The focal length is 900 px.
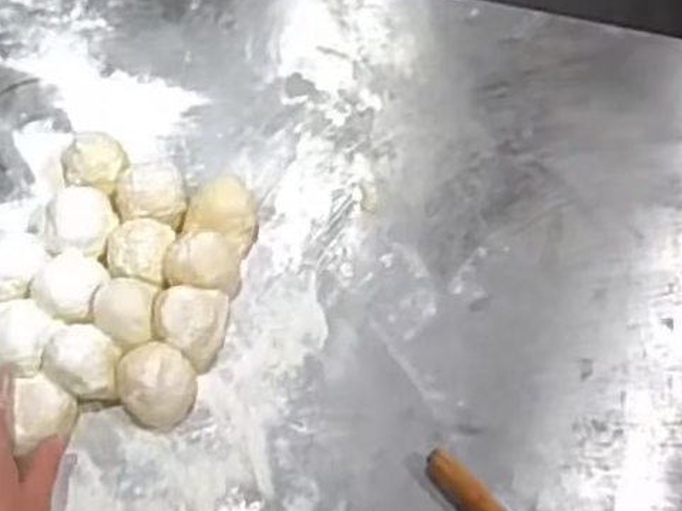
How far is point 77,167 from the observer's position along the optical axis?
70.5 cm

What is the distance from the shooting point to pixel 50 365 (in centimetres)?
63.9

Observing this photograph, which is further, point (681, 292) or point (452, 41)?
point (452, 41)

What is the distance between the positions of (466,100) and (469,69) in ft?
0.112

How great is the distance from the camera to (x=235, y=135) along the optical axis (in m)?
0.782

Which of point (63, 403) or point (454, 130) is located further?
point (454, 130)

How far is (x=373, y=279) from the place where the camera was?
741 mm

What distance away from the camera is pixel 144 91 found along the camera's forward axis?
2.602 feet

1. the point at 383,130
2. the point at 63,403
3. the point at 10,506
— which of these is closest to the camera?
the point at 10,506

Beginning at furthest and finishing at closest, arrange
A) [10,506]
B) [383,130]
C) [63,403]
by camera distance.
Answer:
[383,130], [63,403], [10,506]

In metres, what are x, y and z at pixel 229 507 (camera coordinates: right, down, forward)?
(-0.082, 0.185, 0.659)

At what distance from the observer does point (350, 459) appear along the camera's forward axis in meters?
0.682

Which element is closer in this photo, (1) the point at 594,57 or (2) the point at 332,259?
(2) the point at 332,259

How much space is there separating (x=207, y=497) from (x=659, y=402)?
361 millimetres

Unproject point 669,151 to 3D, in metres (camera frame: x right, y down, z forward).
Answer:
(0.294, -0.093, 0.824)

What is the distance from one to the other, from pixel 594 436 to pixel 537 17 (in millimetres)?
397

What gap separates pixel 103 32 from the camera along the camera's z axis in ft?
2.660

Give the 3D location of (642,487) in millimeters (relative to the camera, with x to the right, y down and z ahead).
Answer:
(228, 176, 696)

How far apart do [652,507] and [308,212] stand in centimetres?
35.3

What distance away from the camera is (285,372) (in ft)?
2.303

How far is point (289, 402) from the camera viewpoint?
694 mm

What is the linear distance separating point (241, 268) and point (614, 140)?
0.354 m

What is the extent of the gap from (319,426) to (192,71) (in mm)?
340
